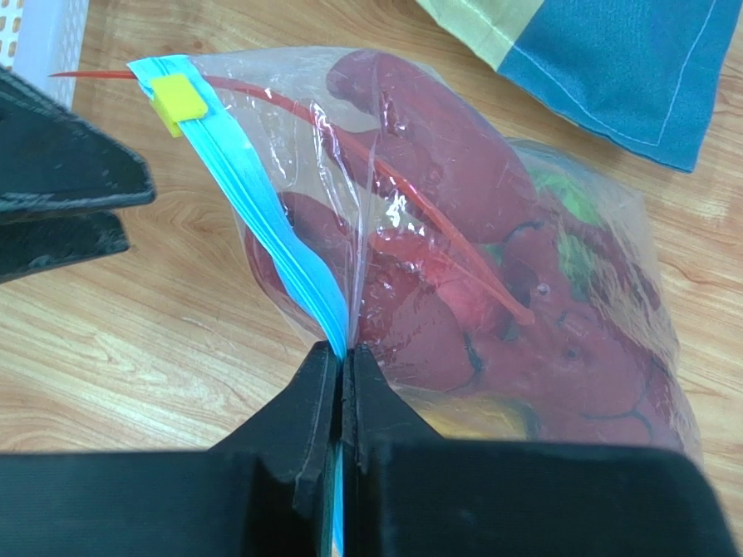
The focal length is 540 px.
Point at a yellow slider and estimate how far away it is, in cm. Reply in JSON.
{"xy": [175, 101], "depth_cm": 12.7}
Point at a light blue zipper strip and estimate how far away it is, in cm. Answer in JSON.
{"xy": [250, 188], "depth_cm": 13.0}
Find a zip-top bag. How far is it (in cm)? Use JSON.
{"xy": [487, 263], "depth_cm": 16.5}
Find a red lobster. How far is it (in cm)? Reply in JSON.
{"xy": [437, 163], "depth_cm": 16.2}
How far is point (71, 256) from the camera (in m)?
0.159
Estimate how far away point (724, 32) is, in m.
0.279
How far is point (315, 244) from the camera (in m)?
0.135
